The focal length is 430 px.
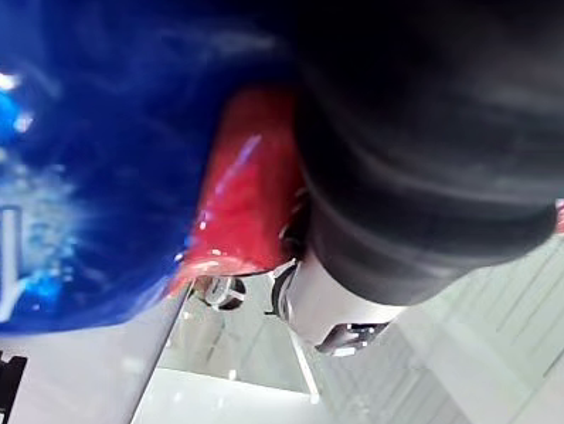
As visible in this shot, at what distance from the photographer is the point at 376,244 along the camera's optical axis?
0.07 meters

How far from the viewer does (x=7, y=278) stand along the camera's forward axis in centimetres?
8.0

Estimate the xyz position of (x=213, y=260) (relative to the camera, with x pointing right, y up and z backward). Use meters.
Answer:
(-0.016, -0.012, -0.103)

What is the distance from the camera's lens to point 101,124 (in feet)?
0.22

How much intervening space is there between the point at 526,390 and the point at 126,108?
40.87 inches

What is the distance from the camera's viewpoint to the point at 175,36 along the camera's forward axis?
0.06 m

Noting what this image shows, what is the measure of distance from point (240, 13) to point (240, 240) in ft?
0.15

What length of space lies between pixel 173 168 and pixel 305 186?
0.99 inches

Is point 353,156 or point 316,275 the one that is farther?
point 316,275

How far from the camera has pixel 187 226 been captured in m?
0.09

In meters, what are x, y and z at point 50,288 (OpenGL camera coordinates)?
(-0.046, -0.015, -0.089)

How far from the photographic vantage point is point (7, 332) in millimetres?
118

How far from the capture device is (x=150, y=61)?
64 mm

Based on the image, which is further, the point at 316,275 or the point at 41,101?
the point at 316,275

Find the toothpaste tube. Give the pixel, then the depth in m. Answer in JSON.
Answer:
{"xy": [2, 180], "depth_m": 0.066}

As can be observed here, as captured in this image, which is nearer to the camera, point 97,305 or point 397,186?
point 397,186

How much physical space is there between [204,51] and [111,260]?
4.4cm

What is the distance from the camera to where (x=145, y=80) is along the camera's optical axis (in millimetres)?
65
